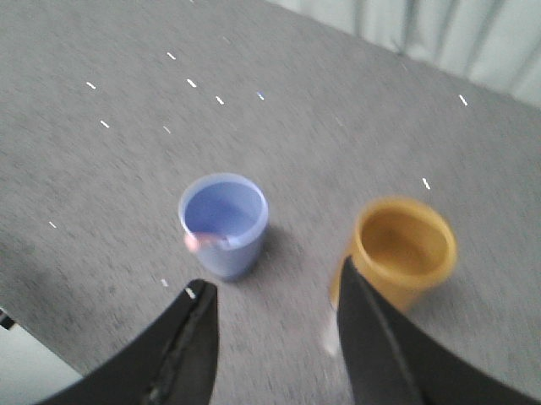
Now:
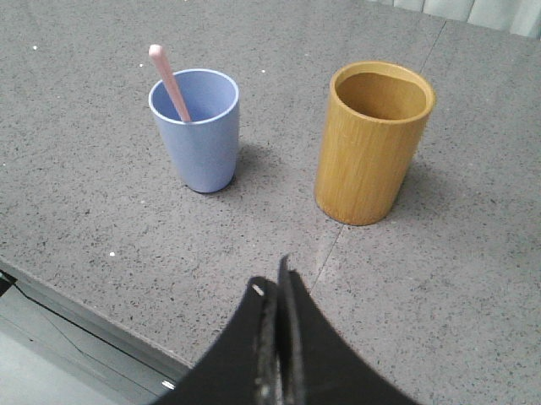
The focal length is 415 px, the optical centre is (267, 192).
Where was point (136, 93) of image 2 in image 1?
[165, 149]
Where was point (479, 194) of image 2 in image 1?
[488, 307]
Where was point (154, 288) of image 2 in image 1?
hidden
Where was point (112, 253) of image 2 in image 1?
hidden
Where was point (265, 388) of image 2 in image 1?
on the gripper
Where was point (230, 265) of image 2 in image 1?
[240, 361]
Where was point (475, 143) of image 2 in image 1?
[493, 244]
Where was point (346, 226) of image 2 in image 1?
hidden
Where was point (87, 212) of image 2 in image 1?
[111, 288]
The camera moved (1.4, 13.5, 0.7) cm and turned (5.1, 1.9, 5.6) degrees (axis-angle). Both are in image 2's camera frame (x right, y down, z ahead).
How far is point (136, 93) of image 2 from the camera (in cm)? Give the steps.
Same point in image 1: (165, 149)
Lens distortion: small
Without the rotation = (165, 149) rotated by (-5.1, -1.9, -5.6) degrees = (149, 197)
Parallax in y = 197 − 93 = 104 px
Pixels from centre = 197 − 192 = 5 px
Depth = (focal length × move down − pixels from centre × move ahead) ÷ parallax = (415 × 13.5 − 5 × 0.7) ÷ 104 = (5602.5 − 3.5) ÷ 104 = 5599 ÷ 104 = 53.8 cm
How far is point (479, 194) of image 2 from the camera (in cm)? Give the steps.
Same point in image 1: (488, 307)
Lens distortion: small
Without the rotation = (488, 307) rotated by (-5.1, -1.9, -5.6) degrees = (488, 323)
Parallax in y = 323 − 194 = 129 px
Pixels from centre = 323 − 192 = 131 px
Depth = (focal length × move down − pixels from centre × move ahead) ÷ parallax = (415 × 13.5 − 131 × 0.7) ÷ 129 = (5602.5 − 91.7) ÷ 129 = 5510.8 ÷ 129 = 42.7 cm
